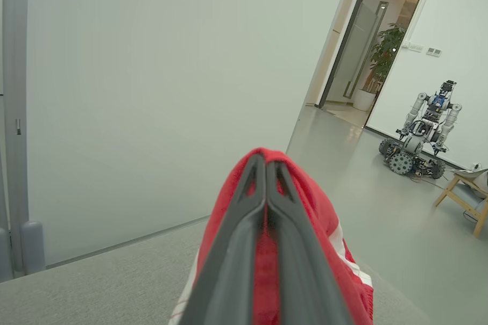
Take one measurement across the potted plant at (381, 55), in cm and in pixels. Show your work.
Real size ≈ 140.1 cm
Opposite edges: (358, 108), (396, 23)
Size in the image = √((396 − 358)² + (108 − 23)²) = 93 px
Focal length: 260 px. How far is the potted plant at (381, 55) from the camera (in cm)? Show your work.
Distance from the camera = focal length × real size / size in the image = 260 × 140.1 / 93 = 391.7 cm
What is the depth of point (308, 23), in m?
0.998
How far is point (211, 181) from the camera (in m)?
1.016
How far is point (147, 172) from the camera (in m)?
0.790
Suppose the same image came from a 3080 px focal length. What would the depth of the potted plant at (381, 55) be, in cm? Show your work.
Distance from the camera = focal length × real size / size in the image = 3080 × 140.1 / 93 = 4639.9 cm
